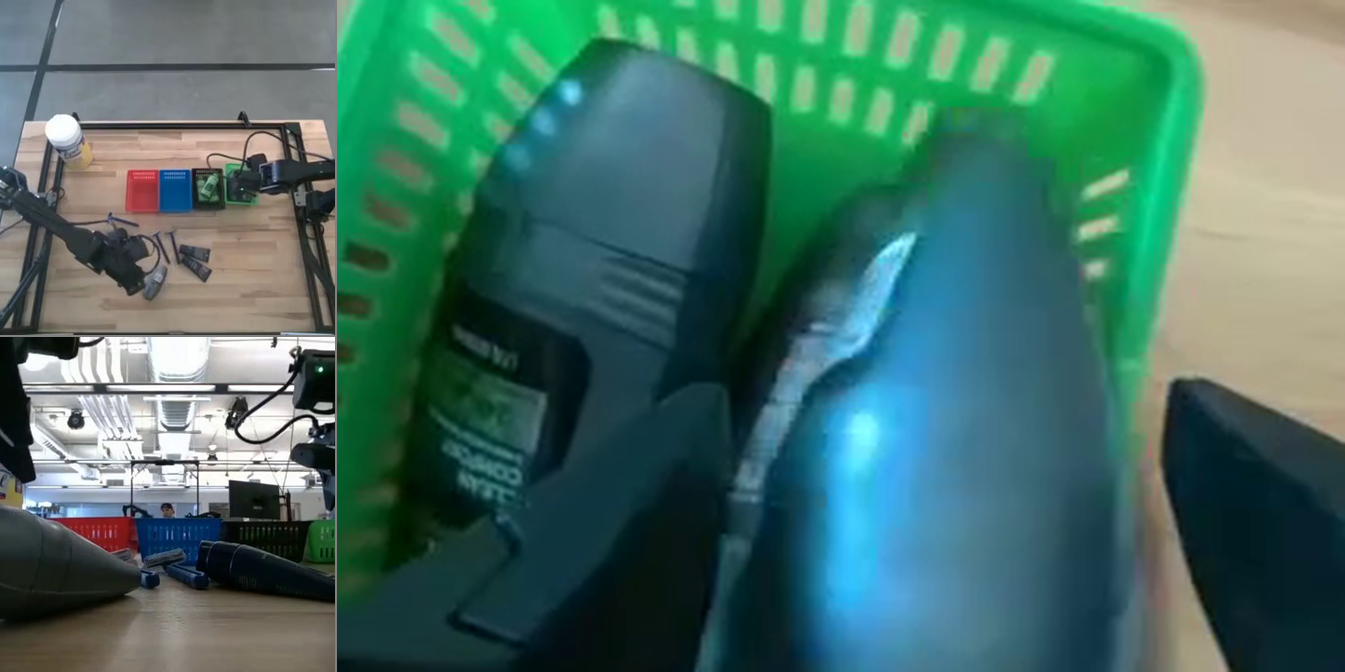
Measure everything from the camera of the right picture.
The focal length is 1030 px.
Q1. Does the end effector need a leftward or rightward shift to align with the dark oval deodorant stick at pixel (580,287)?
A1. left

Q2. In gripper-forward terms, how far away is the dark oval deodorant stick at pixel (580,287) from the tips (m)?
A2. 0.038 m

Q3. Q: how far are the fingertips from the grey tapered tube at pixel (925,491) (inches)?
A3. 0.3 in

